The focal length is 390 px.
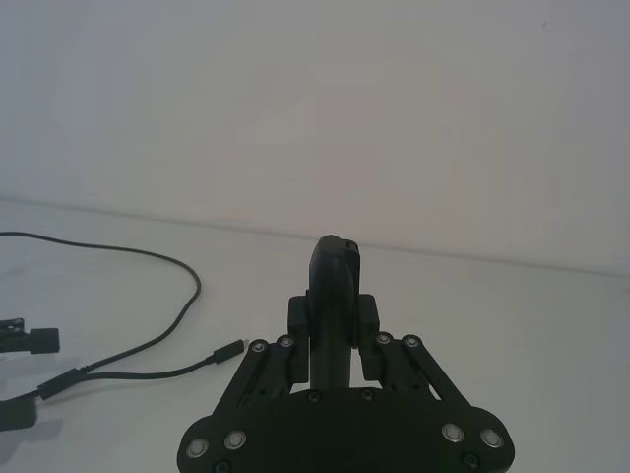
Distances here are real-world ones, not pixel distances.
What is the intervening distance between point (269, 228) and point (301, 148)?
13.4 centimetres

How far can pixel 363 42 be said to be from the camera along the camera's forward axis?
1.483ft

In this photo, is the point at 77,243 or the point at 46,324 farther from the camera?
the point at 77,243

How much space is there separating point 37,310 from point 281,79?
15.03 inches

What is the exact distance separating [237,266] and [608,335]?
40.3 centimetres

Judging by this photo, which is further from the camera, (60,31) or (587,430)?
(60,31)

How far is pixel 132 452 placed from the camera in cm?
25.9

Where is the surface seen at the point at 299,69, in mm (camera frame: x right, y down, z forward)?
(-21, -209, 482)

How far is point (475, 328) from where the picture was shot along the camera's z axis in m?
0.372

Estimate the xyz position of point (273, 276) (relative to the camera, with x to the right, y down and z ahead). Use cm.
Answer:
(-5.2, 4.7, 46.0)

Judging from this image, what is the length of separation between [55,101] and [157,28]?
216mm

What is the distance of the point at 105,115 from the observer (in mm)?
573

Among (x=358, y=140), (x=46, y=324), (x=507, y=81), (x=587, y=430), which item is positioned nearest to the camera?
(x=587, y=430)

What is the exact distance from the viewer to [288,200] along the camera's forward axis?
0.578 meters

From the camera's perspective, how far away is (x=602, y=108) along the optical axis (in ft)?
1.399

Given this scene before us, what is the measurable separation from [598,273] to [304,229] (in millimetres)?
400

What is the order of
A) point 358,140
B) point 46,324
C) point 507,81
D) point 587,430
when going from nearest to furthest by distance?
point 587,430 < point 46,324 < point 507,81 < point 358,140

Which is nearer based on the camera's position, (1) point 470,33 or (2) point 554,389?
(2) point 554,389

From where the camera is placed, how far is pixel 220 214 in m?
0.609

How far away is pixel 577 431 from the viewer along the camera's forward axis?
28.1cm

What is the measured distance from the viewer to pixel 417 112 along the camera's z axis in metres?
0.477

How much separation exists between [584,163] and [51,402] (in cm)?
58.7

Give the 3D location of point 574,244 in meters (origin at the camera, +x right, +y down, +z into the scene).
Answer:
(0.336, 0.011, 0.500)
